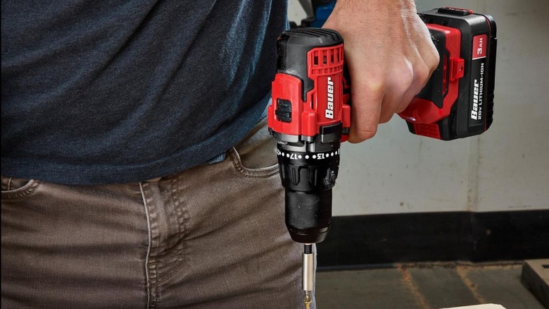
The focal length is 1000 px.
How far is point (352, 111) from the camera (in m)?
0.86
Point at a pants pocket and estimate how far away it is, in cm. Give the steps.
Location: (255, 153)
Edges: (249, 176), (264, 120)
Size in the image = sqrt((264 - 249)**2 + (176 - 120)**2) = 58 px
Actual size ~ 5.4 cm
Depth = focal length * actual size / size in the image = 1000 * 5.4 / 58 = 93.1 cm
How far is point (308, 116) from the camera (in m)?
0.83
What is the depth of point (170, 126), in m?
0.86
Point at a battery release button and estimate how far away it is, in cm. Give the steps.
Location: (455, 11)
Edges: (438, 10), (472, 13)
Size in the image = sqrt((472 - 438)**2 + (13 - 10)**2) = 34 px
Actual size ~ 3.3 cm
Depth = focal length * actual size / size in the image = 1000 * 3.3 / 34 = 97.1 cm
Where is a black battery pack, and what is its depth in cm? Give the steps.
Location: (457, 76)
Edges: (445, 140), (469, 10)
Size in the image = sqrt((469 - 445)**2 + (140 - 10)**2) = 132 px
Actual size ~ 12.8 cm
Depth = focal length * actual size / size in the image = 1000 * 12.8 / 132 = 97.0 cm
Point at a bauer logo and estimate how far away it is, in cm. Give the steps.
Location: (330, 99)
Edges: (330, 118), (331, 77)
Size in the image = sqrt((331 - 330)**2 + (118 - 77)**2) = 41 px
Actual size ~ 3.4 cm
Depth = focal length * actual size / size in the image = 1000 * 3.4 / 41 = 82.9 cm
